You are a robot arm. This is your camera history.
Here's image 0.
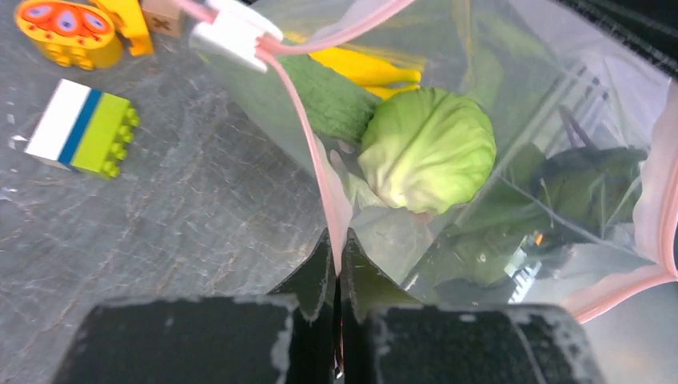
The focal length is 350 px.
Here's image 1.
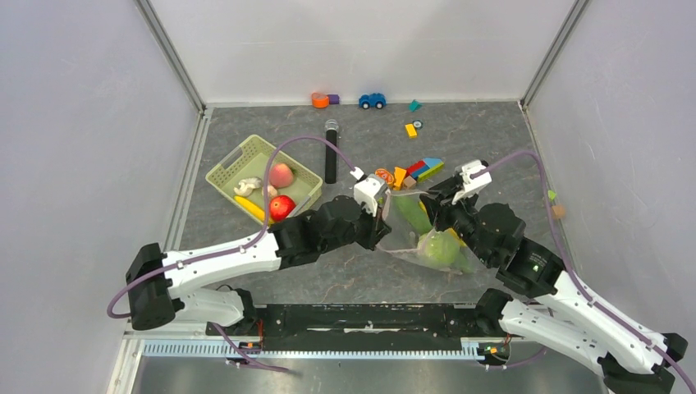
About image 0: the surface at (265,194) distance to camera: 335mm
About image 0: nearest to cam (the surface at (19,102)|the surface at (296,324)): the surface at (296,324)
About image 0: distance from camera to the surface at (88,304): 270mm
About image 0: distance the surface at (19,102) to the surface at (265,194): 210mm
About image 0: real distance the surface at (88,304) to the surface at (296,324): 313mm
